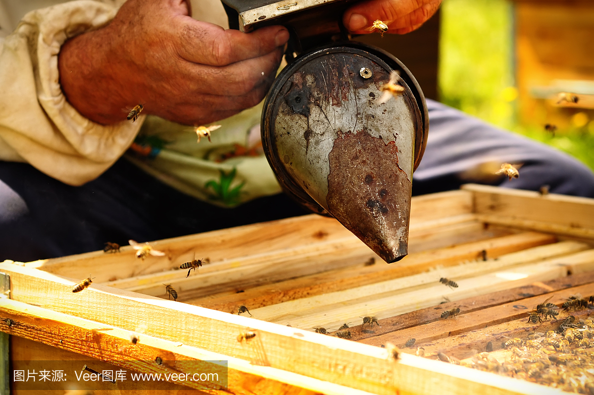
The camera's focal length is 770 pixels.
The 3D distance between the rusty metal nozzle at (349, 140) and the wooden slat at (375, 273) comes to 6 inches.
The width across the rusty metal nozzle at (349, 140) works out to 4 inches.
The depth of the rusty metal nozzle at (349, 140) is 18 inches.
